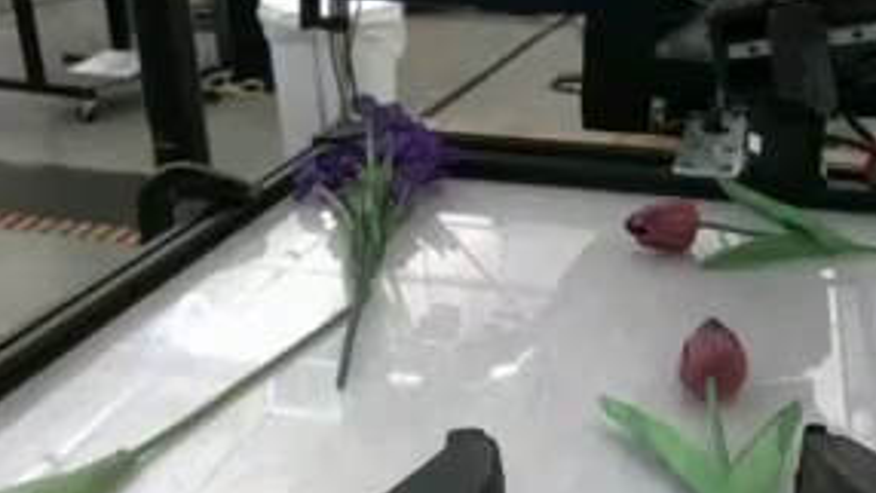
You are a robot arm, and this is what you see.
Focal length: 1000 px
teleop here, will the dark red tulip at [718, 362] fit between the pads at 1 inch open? no
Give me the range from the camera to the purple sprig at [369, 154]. I'd say 72.8 centimeters.
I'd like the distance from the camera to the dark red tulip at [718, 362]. That's 47.4 centimeters.
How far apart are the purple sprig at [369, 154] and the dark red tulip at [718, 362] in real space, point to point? Close to 36.0 centimeters.
